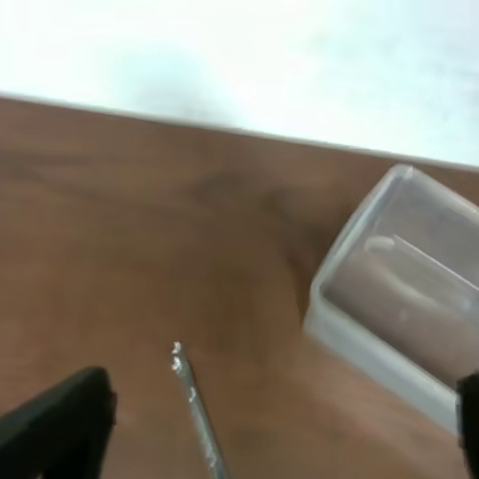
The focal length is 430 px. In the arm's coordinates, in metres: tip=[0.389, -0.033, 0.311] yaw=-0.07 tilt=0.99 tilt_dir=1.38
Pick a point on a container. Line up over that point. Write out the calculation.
Container: pixel (446, 300)
Going straight down, the gripper lands at: (216, 464)
Offset right in the picture ~ 0.241 m
Offset up in the picture ~ 0.166 m
Picture right, in the arm's axes = (cos(yaw), sin(yaw)) = (cos(-0.07), sin(-0.07)) = (0.998, -0.070)
Picture up, in the arm's axes = (-sin(yaw), cos(yaw)) = (0.070, 0.998)
Move = offset right * picture right + offset up * picture up = 0.241 * (0.998, -0.070) + 0.166 * (0.070, 0.998) = (0.252, 0.149) m
Target = tip + move = (0.389, -0.033) + (0.252, 0.149) = (0.641, 0.116) m
Length of the move = sqrt(0.252**2 + 0.149**2) = 0.293 m
Lined up before moving (within 0.02 m)? 0.293 >= 0.02, so no
